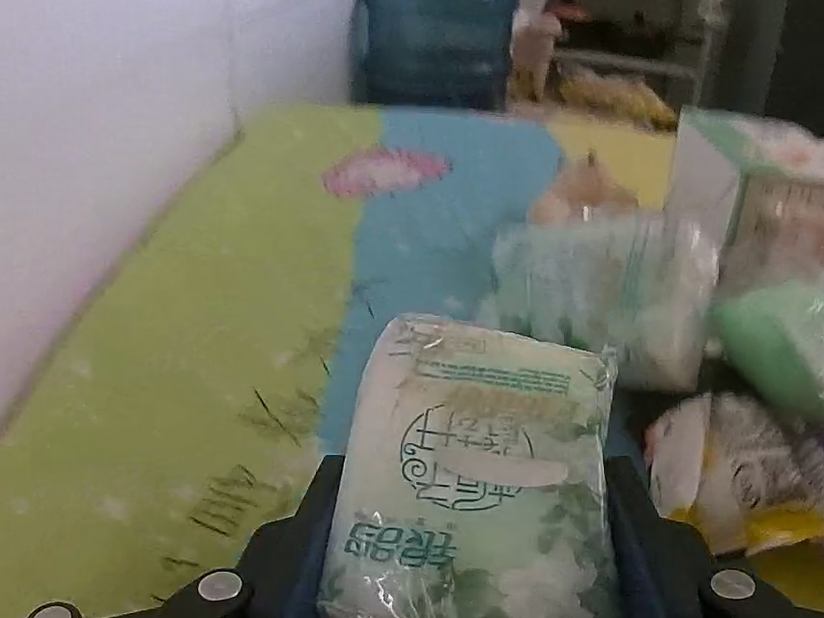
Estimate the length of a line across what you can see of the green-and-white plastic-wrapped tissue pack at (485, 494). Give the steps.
Physical size ≈ 4.7 cm
Endpoints: (337, 492), (605, 496)
Apparent size = √((605 − 337)² + (496 − 492)²) = 268 px
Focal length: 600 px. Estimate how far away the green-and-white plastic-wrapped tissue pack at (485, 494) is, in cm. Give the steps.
Depth = focal length × physical size / apparent size = 600 × 4.7 / 268 = 10.5 cm
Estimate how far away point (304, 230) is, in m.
0.288
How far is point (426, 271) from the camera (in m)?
0.264
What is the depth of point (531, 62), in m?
1.388
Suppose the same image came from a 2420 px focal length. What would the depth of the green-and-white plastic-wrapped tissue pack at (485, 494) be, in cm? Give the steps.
Depth = focal length × physical size / apparent size = 2420 × 4.7 / 268 = 42.4 cm
